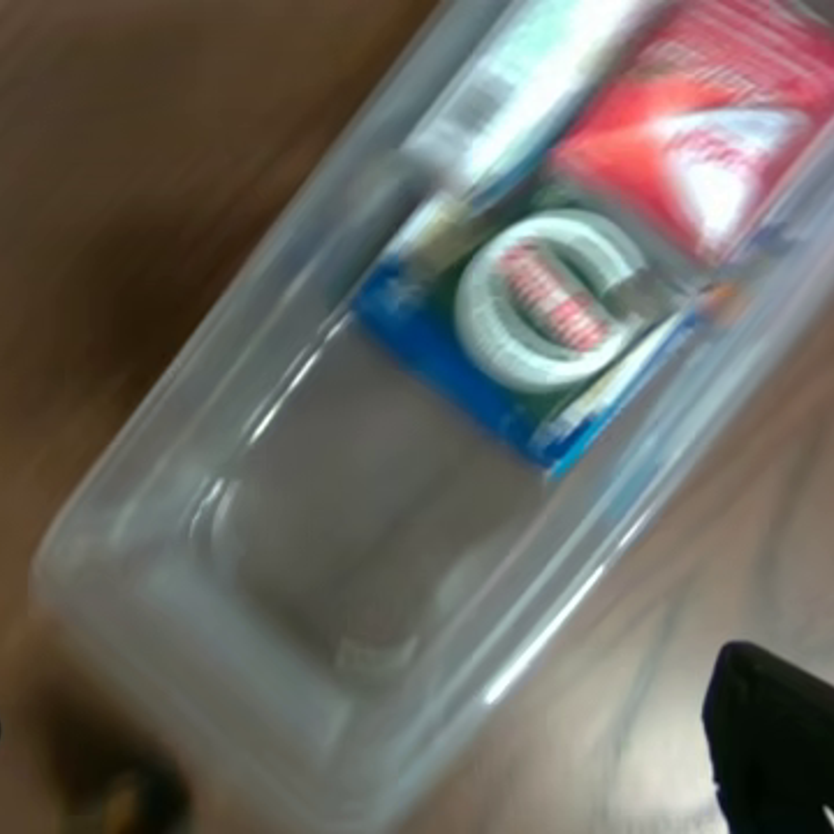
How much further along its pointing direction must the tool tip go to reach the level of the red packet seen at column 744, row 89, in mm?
177

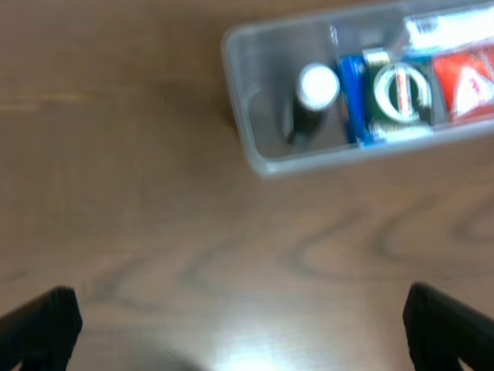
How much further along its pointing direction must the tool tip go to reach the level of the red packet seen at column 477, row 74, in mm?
269

